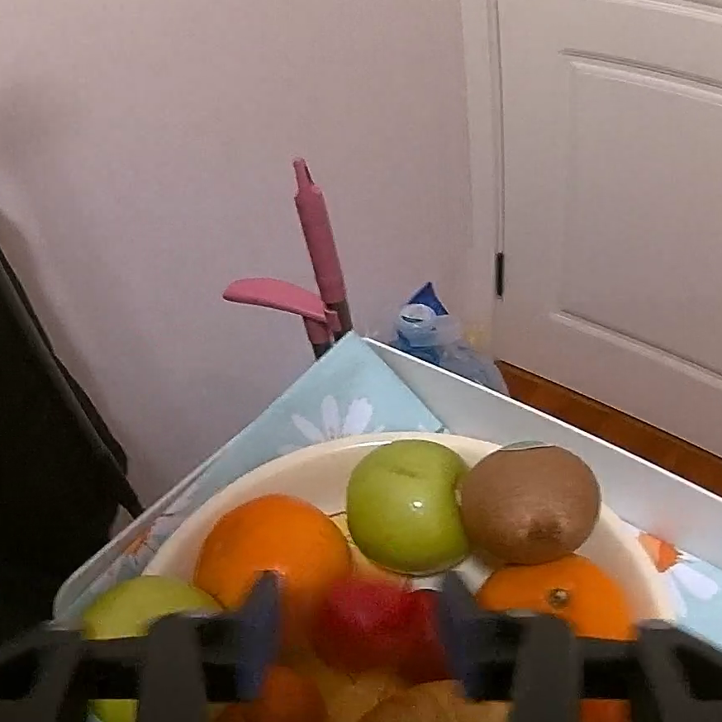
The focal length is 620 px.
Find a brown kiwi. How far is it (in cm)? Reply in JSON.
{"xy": [532, 503], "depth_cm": 18.3}
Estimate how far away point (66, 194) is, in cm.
58.4
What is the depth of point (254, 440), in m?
0.266
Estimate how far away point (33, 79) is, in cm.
48.7
